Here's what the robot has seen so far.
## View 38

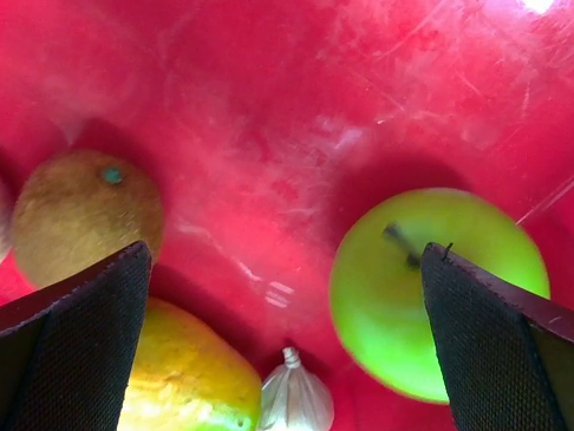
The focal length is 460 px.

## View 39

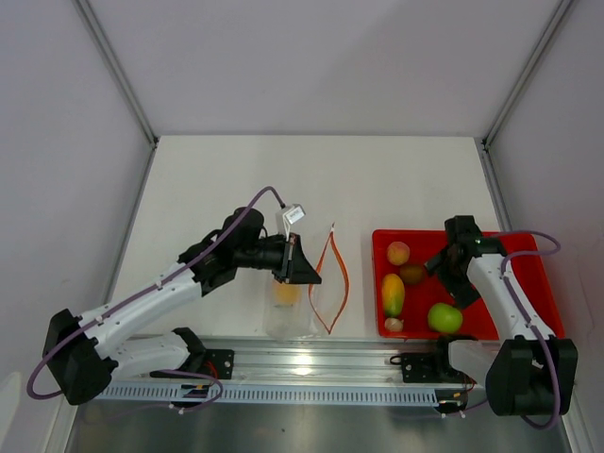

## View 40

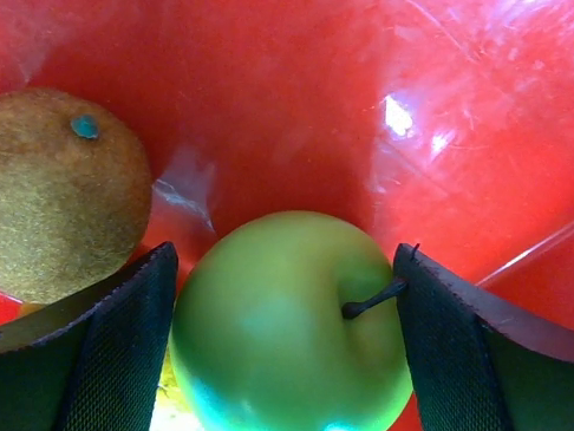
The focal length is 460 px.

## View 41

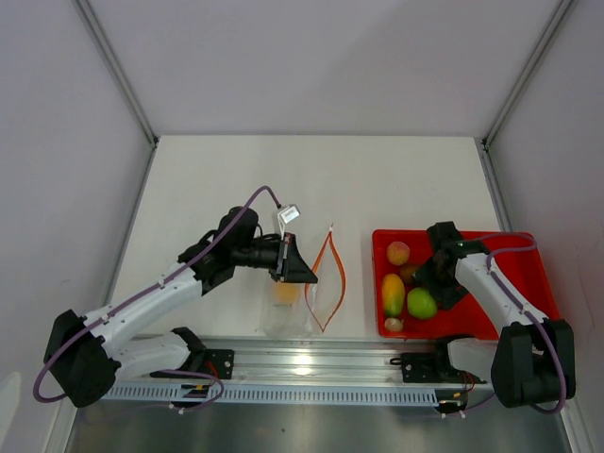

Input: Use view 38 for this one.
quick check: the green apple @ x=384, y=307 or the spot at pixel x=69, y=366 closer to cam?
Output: the spot at pixel x=69, y=366
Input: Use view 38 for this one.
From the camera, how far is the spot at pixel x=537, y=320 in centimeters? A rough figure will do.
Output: about 9 cm
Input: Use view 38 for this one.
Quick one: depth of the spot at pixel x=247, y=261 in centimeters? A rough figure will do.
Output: about 23 cm
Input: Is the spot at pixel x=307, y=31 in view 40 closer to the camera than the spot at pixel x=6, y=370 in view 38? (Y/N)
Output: N
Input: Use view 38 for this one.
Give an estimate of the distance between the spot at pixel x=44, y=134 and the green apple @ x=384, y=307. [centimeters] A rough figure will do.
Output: about 15 cm
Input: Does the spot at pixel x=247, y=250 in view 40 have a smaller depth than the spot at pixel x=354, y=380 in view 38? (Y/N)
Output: Y
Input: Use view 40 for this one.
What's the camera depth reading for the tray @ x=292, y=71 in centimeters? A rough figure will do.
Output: about 14 cm
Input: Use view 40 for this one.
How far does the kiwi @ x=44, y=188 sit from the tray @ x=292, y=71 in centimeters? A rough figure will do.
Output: about 8 cm
